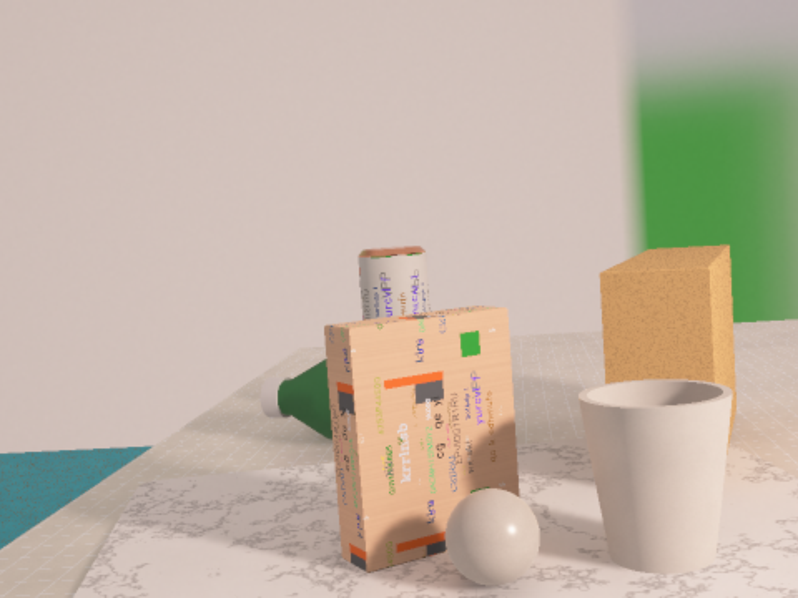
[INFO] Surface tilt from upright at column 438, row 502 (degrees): 0
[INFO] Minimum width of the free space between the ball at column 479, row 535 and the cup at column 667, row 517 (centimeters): 3.2
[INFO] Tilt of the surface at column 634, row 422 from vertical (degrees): 7
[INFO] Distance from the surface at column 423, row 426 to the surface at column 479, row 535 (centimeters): 6.8
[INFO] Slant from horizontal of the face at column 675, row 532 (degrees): 82
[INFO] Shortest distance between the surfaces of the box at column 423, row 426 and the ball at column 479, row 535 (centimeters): 2.6
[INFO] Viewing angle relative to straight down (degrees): 85
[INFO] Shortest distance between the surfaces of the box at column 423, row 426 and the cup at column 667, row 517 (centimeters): 4.0
